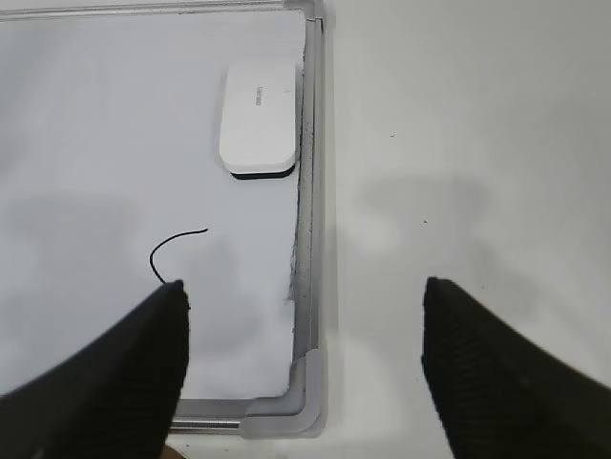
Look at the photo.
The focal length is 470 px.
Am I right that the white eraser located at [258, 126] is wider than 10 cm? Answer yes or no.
no
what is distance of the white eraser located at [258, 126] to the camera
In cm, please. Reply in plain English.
The depth at the white eraser located at [258, 126] is 38.3 cm.
